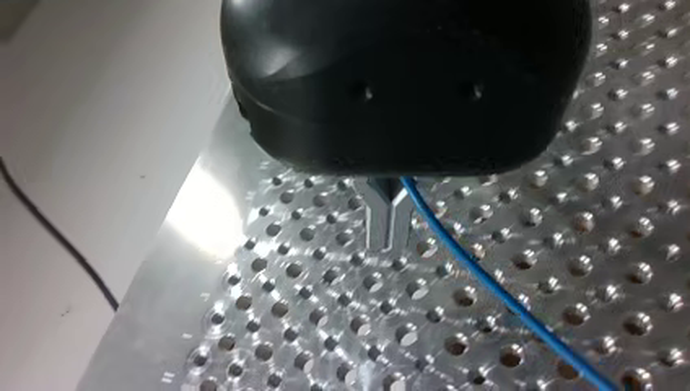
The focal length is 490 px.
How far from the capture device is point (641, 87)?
0.227 metres

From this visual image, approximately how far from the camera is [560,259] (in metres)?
0.198

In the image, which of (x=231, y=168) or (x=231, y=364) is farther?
(x=231, y=168)

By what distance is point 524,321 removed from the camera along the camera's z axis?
187 millimetres

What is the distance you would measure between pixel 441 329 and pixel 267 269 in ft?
0.300

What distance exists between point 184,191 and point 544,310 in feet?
0.670

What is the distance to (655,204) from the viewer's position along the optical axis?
0.649 feet

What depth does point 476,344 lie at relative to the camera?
193 millimetres

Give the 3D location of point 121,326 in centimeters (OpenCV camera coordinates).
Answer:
(-11.7, 5.9, 25.3)

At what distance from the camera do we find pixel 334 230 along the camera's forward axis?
24.3 cm

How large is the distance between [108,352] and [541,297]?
0.206 meters

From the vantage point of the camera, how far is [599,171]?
212mm

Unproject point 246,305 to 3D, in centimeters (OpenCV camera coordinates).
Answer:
(-5.0, 4.5, 23.7)

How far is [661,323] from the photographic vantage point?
176 millimetres

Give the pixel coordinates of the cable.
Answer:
(480, 276)

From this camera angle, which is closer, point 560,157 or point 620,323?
point 620,323

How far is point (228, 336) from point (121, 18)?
184.8 centimetres

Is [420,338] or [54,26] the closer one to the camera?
[420,338]
